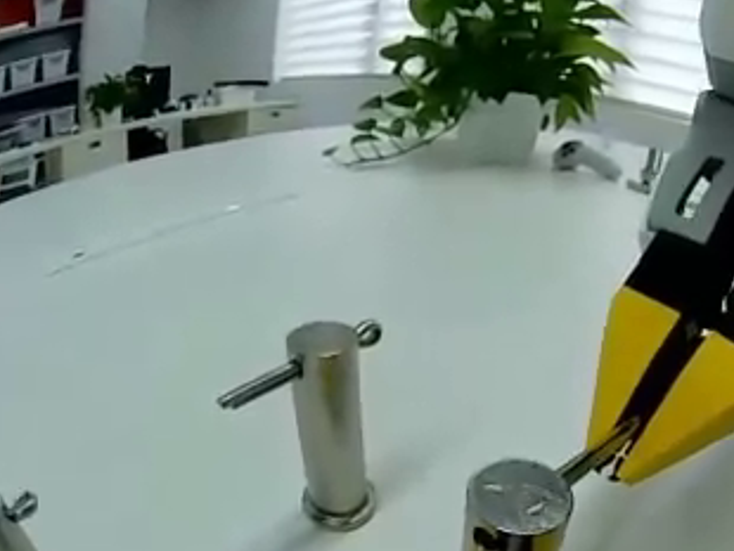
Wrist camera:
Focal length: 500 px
[request] Estimate the distance that separates pixel (351, 344) and the potted plant located at (503, 43).
[reply] About 73.8 centimetres.
[request] What is the direct line distance between pixel (609, 135) and pixel (207, 178)?
[reply] Looks like 211.3 centimetres.
[request] depth from camera for pixel (491, 407)
[reply] 20.5 centimetres.
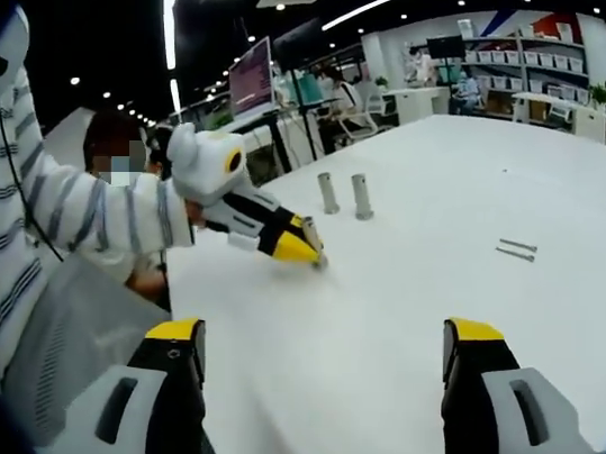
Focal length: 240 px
[request] Estimate the distance that separates pixel (165, 237) and pixel (197, 190).
[reply] About 8.9 centimetres.
[request] What is the direct line distance between pixel (477, 54) and pixel (208, 233)?
[reply] Looks like 542.7 centimetres.
[request] depth from camera for pixel (137, 207)
[reply] 22.7 centimetres.
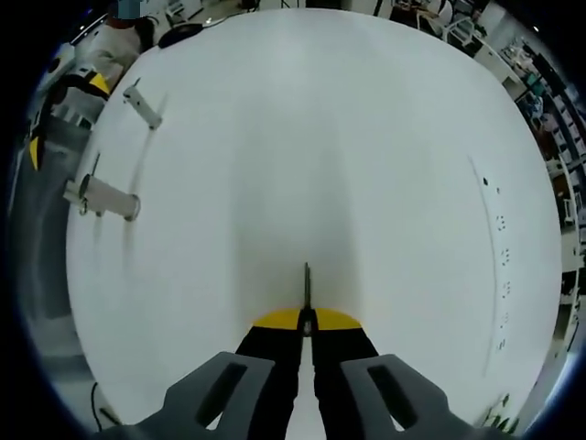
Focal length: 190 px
[request] Estimate the distance that separates pixel (305, 268) and the loose cotter pin located at (307, 283).
[reply] About 1.1 centimetres.
[request] What is the direct line distance between pixel (298, 264) and pixel (264, 153)?
[reply] Looks like 8.8 centimetres.
[request] depth from camera for the loose cotter pin located at (307, 283)
[reply] 12.5 centimetres.
